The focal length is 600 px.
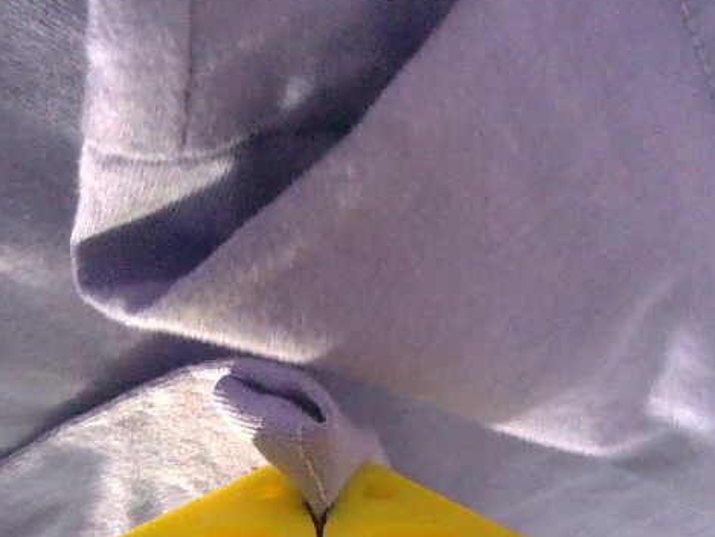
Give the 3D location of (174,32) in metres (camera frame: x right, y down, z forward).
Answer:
(-0.020, -0.026, 0.065)

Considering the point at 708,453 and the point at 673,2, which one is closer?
the point at 673,2

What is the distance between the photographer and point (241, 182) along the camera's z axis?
7.9 cm

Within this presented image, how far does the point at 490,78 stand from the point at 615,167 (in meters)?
0.03

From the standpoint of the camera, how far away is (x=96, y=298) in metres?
0.08

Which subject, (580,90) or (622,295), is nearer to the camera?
(580,90)

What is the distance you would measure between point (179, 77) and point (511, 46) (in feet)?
0.13

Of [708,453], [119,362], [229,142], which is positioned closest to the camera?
[229,142]

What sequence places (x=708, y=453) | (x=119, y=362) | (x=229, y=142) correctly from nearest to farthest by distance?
(x=229, y=142)
(x=119, y=362)
(x=708, y=453)

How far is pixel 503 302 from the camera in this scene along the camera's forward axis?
0.307 ft

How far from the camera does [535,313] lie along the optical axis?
0.319ft

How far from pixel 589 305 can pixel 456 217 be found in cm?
3.4

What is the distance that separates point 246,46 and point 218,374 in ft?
0.17

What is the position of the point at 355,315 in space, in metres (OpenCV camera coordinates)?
(0.000, 0.007, 0.084)

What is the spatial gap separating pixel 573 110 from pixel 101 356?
8.0cm

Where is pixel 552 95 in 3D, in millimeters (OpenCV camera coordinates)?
(26, -23, 82)

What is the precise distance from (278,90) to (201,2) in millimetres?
14

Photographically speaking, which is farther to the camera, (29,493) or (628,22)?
(29,493)

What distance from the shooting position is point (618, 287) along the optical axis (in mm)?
103

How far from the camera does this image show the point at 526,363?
101mm

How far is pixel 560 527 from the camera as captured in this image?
17.6 cm

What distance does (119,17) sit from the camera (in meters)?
0.07

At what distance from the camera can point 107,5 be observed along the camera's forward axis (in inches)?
2.52
